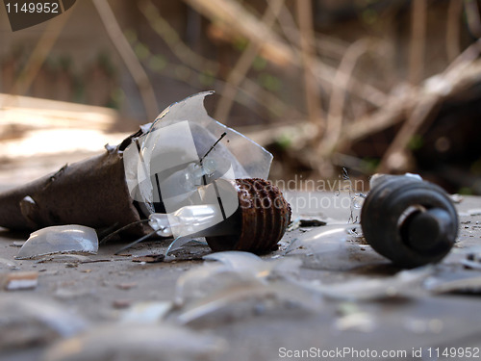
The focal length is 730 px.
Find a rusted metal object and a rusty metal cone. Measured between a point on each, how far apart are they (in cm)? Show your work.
Rusted metal object: pixel (409, 220), depth ≈ 22.9 cm
Rusty metal cone: pixel (256, 219), depth ≈ 26.8 cm
Gap in the image plane ≈ 4.8 cm
Depth gap = 26.8 - 22.9 = 3.9 cm
Distance = √(gap in the image plane² + depth gap²) = √(4.8² + 3.9²) = 6.2 cm
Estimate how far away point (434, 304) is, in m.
0.203
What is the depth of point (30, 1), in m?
0.386
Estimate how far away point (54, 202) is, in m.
0.322
